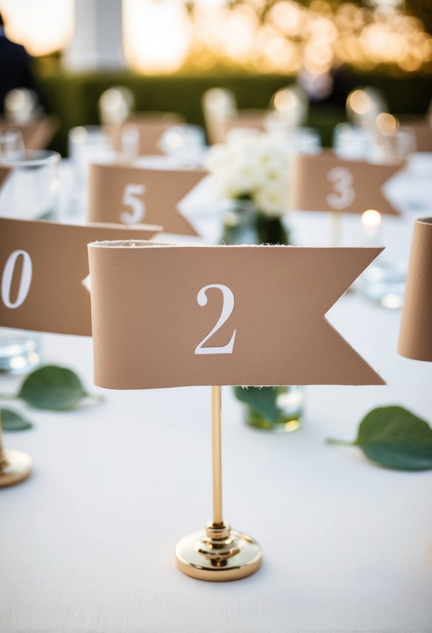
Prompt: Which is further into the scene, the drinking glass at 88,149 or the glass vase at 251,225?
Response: drinking glass

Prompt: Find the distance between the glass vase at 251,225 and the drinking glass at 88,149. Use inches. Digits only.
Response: 21.2

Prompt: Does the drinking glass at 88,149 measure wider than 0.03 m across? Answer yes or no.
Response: yes

